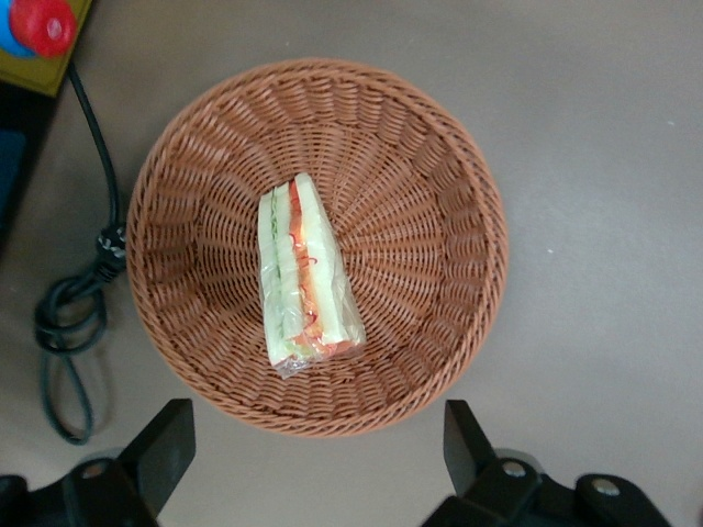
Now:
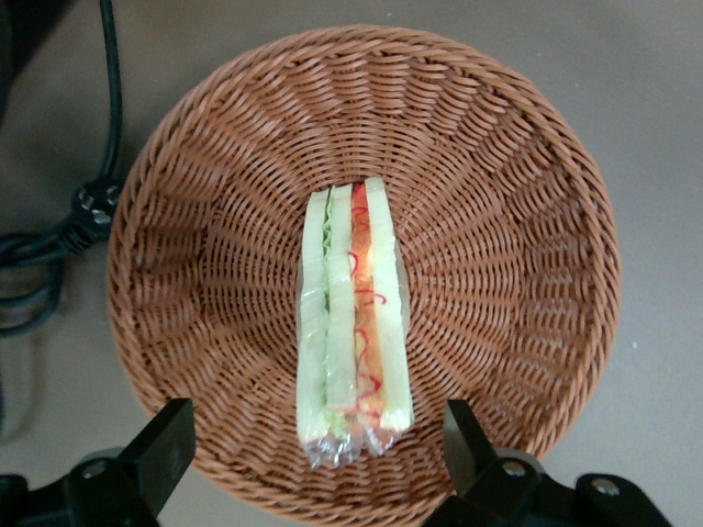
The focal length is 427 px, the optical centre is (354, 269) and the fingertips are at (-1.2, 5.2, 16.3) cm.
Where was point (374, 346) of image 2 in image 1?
[310, 292]
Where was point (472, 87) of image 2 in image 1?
[353, 88]
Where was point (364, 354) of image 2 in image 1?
[305, 300]
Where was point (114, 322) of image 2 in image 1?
[145, 322]
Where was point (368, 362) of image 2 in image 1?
[307, 304]
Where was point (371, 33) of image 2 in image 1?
[266, 70]
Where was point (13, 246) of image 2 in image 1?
[65, 288]
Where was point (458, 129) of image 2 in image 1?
[358, 118]
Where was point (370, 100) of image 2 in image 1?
[286, 115]
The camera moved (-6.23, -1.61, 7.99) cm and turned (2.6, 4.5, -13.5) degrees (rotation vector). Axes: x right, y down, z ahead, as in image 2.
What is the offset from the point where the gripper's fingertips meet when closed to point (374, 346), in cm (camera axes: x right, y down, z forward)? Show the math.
In image 1: (310, 292)
Lens distortion: small
Corrected for the turn = (310, 292) rotated by (-2.6, -4.5, 13.5) degrees = (269, 297)
Disparity in x = 269 - 374 = -105 px
Pixels from centre = 269 - 354 = -85 px
Depth = (focal length * move right - pixels from centre * move ahead) / disparity = (427 * (-6.23) - (-85) * 7.99) / (-105) = (-2660.21 - (-679.15)) / (-105) = -1981.06 / (-105) = 18.9 cm
Right of the camera = (x - centre x) * depth / focal length = (374 - 354) * 18.9 / 427 = 0.9 cm
Down from the camera = (y - centre y) * depth / focal length = (346 - 269) * 18.9 / 427 = 3.4 cm
From the fingertips = (right, down, depth) - fingertips = (0.9, 3.4, 18.9) - (-1.2, 5.2, 16.3) = (2.1, -1.8, 2.6) cm
If I closed now, would that point be between the fingertips? no
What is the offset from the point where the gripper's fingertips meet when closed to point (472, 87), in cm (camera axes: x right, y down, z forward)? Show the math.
In image 1: (353, 88)
Lens distortion: small
Corrected for the turn = (353, 88) rotated by (-2.6, -4.5, 13.5) degrees = (359, 111)
Disparity in x = 359 - 472 = -113 px
Pixels from centre = 359 - 354 = 5 px
Depth = (focal length * move right - pixels from centre * move ahead) / disparity = (427 * (-6.23) - 5 * 7.99) / (-113) = (-2660.21 - 39.95) / (-113) = -2700.16 / (-113) = 23.9 cm
Right of the camera = (x - centre x) * depth / focal length = (472 - 354) * 23.9 / 427 = 6.6 cm
Down from the camera = (y - centre y) * depth / focal length = (87 - 269) * 23.9 / 427 = -10.2 cm
From the fingertips = (right, down, depth) - fingertips = (6.6, -10.2, 23.9) - (-1.2, 5.2, 16.3) = (7.8, -15.4, 7.6) cm
If I closed now, would that point be between the fingertips? no
